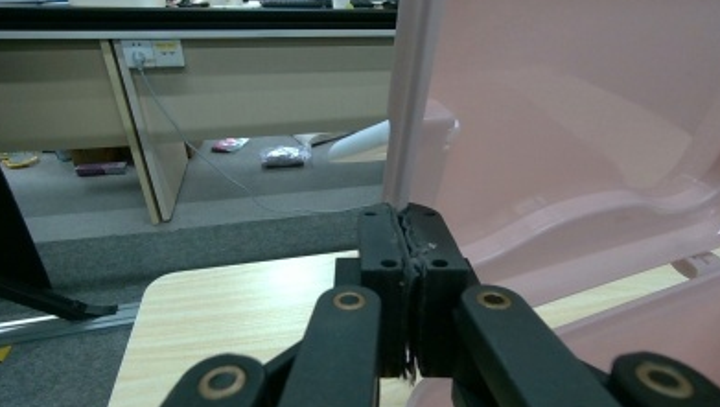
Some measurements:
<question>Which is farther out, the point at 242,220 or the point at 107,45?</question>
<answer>point at 242,220</answer>
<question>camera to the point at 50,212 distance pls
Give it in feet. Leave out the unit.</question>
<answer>5.2</answer>
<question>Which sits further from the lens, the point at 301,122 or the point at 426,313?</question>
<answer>point at 301,122</answer>
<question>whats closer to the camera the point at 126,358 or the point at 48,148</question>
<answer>point at 126,358</answer>
